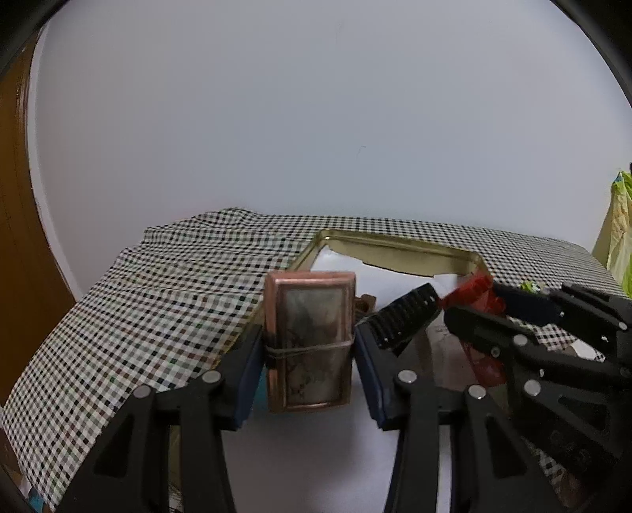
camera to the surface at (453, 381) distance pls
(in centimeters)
13.0 centimeters

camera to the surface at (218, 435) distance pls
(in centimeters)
5.6 centimeters

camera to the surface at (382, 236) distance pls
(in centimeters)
25.7 centimeters

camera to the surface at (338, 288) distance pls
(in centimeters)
10.4 centimeters

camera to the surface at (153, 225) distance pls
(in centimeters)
50.8 centimeters

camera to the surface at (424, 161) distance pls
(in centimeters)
36.8 centimeters

